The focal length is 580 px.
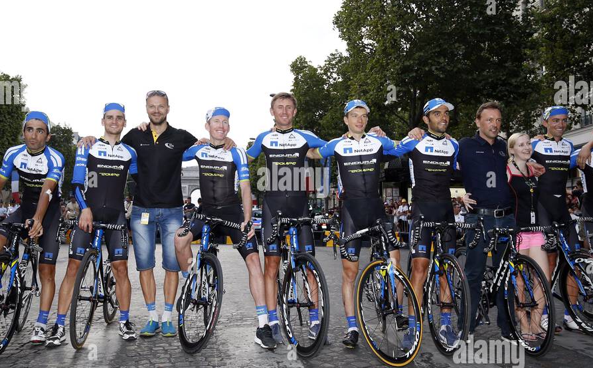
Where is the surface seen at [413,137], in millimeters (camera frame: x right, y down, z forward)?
(1078, -423, 5396)

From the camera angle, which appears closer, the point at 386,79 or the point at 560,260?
the point at 560,260

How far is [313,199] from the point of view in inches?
2076

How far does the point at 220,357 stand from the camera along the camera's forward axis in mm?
4724

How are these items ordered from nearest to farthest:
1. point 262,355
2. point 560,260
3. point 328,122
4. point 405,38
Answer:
point 262,355
point 560,260
point 405,38
point 328,122

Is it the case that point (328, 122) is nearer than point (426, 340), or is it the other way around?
point (426, 340)

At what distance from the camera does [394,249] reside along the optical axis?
490cm

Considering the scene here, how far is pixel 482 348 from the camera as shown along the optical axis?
498cm

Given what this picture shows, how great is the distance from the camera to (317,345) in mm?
4533

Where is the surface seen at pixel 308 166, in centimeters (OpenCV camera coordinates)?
(11, -17, 558)

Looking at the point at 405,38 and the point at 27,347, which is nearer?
the point at 27,347

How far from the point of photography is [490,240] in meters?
5.18

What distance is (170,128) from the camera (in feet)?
19.3

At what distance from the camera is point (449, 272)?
4963 millimetres

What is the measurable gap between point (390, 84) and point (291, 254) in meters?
20.1

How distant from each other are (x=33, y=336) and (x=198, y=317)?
1592 mm

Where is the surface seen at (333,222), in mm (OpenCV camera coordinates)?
(322, 344, 5121)

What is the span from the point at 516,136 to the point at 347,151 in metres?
1.89

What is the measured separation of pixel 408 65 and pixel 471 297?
1910 cm

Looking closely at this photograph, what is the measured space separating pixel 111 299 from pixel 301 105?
4394cm

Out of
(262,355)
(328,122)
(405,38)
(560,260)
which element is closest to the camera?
(262,355)

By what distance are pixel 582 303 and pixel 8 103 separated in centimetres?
4475

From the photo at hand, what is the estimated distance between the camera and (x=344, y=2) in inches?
1086
